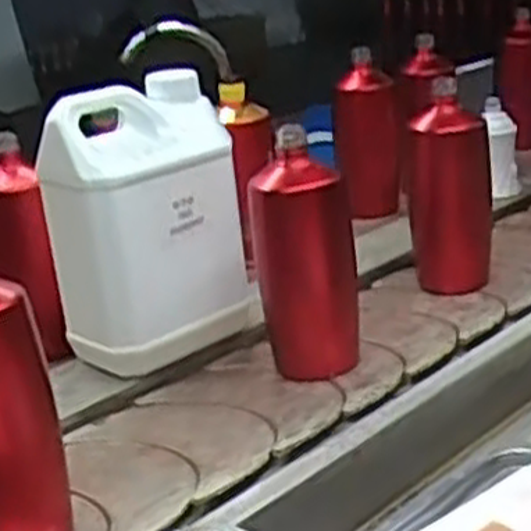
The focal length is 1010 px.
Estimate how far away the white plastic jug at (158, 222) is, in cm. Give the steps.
Endpoints: (115, 85), (166, 366)
Actual size: about 25.1 cm
Apparent size = sqrt((166 - 115)^2 + (366 - 85)^2) = 286 px
Distance from the camera = focal length * actual size / apparent size = 1010 * 25.1 / 286 = 88.6 cm
